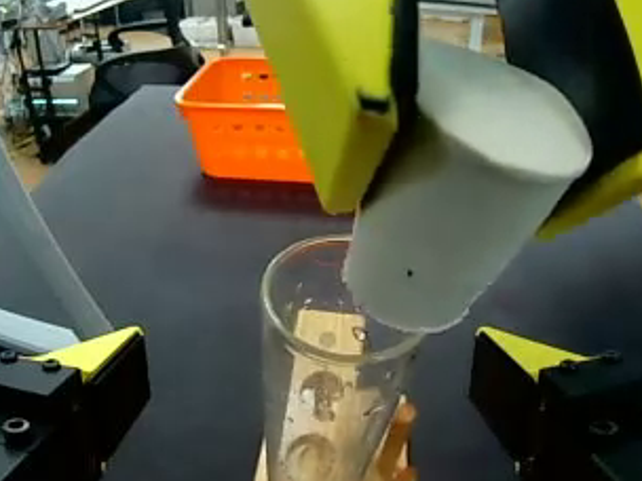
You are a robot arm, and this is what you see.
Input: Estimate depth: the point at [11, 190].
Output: approx. 183 millimetres
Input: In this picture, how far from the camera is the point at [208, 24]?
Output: approx. 3195 millimetres
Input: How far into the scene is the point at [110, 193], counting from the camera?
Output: approx. 424 millimetres
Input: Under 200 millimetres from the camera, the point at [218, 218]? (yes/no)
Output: no
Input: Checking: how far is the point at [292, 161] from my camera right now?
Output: approx. 428 millimetres
